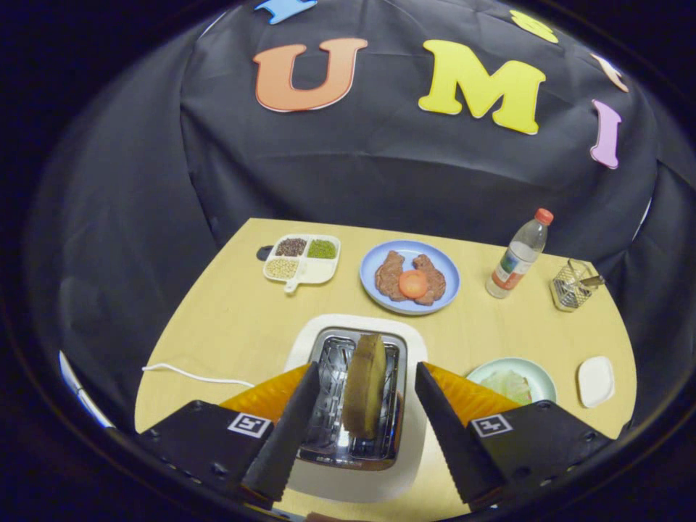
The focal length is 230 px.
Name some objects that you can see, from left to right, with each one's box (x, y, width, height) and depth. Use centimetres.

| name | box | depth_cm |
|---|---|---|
| white divided tray | [262, 234, 79, 60] | 46.1 |
| blue plate | [360, 240, 100, 75] | 53.7 |
| brown meat patty | [375, 250, 32, 52] | 46.2 |
| tomato slice | [399, 270, 29, 29] | 44.3 |
| brown meat patty | [413, 254, 33, 52] | 46.3 |
| light green plate | [467, 357, 91, 47] | 26.5 |
| lettuce leaf | [479, 370, 53, 35] | 27.2 |
| plastic bottle | [486, 208, 67, 91] | 34.7 |

